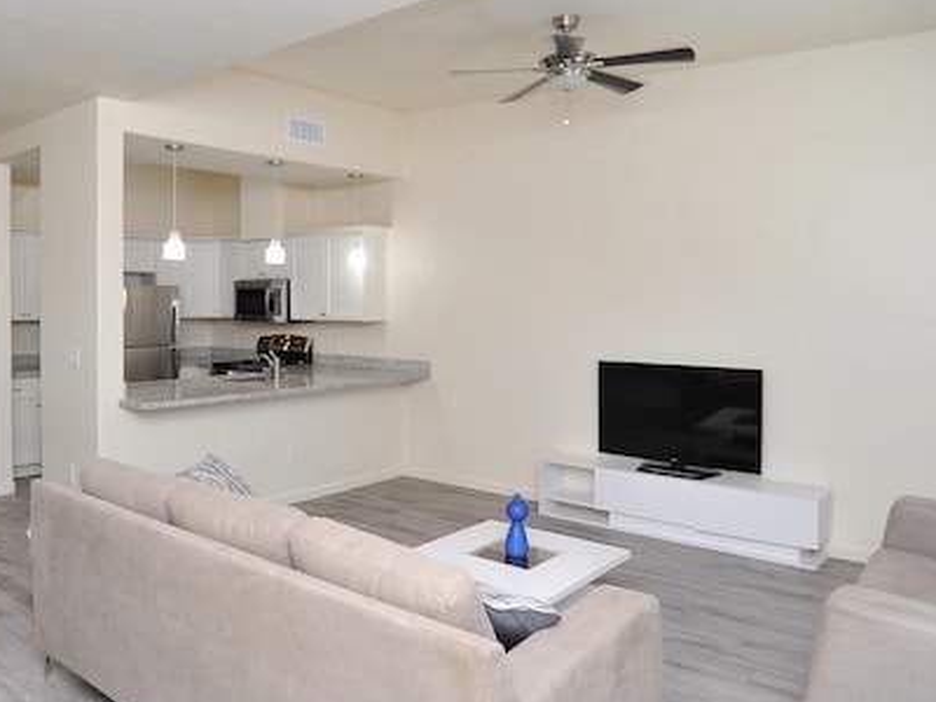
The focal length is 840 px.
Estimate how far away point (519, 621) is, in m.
2.210
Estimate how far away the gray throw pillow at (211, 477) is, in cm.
342.4
